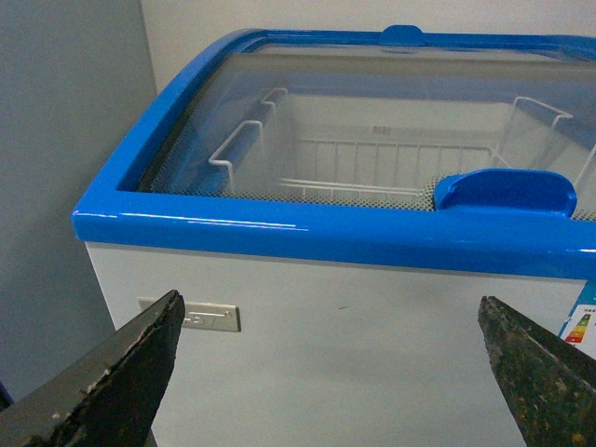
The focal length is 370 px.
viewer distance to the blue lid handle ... 0.225 metres
